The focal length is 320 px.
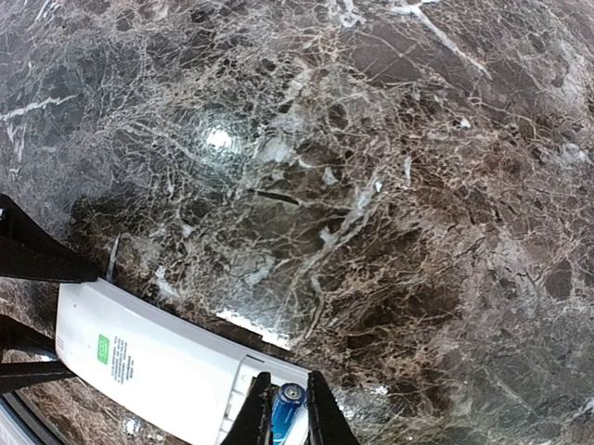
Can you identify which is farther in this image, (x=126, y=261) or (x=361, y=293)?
(x=126, y=261)

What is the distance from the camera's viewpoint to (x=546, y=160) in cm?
10.1

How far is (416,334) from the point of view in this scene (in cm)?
11.4

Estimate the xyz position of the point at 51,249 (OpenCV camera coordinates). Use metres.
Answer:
(-0.118, 0.013, 0.128)

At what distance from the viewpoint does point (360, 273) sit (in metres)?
0.119

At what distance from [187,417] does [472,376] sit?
4.89 inches

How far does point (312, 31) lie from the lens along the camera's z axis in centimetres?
12.3

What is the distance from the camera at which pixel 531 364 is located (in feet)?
0.332

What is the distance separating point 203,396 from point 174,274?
0.182ft

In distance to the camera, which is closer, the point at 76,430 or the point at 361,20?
the point at 361,20

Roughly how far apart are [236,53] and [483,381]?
182 mm

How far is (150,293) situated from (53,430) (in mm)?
182

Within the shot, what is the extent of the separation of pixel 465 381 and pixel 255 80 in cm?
15.8

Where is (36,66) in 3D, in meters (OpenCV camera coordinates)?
(-0.191, -0.120, 0.168)

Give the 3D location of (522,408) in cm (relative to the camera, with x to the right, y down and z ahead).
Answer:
(10.7, 8.5, 10.1)

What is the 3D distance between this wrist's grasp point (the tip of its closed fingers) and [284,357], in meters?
0.032

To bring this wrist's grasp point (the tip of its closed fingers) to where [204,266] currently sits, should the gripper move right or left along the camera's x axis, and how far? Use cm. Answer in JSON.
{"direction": "left", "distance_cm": 3.6}

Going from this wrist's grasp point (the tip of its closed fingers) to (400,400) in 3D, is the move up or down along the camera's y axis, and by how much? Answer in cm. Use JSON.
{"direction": "down", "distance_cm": 2.3}

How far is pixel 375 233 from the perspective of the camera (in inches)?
4.64

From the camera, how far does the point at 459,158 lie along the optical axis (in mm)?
110

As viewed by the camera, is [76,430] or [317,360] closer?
[317,360]

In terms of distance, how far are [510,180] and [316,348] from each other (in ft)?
0.342

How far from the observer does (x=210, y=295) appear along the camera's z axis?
5.23 inches

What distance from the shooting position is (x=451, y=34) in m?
0.109

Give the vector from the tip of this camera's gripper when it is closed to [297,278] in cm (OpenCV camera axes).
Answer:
(0.3, -3.0, 3.1)
